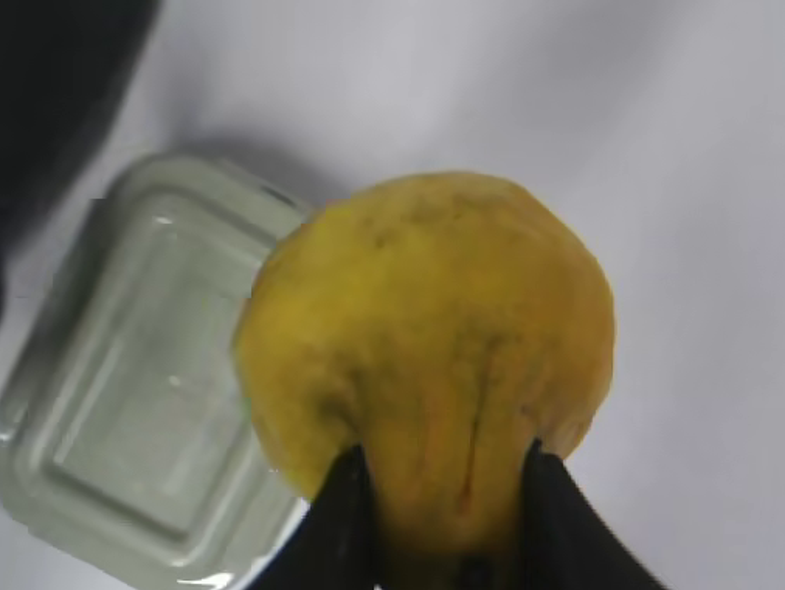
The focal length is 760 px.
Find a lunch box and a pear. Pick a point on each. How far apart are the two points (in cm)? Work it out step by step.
Lunch box: at (132, 443), depth: about 26.4 cm
Pear: at (427, 381), depth: about 11.0 cm
Difference in the image plane: about 11.1 cm
Depth difference = 26.4 - 11.0 = 15.4 cm
Total distance = sqrt(difference in the image plane^2 + depth difference^2) = sqrt(11.1^2 + 15.4^2) = 19.0 cm
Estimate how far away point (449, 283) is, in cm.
11.6
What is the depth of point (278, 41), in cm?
31.2
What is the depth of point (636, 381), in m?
0.325
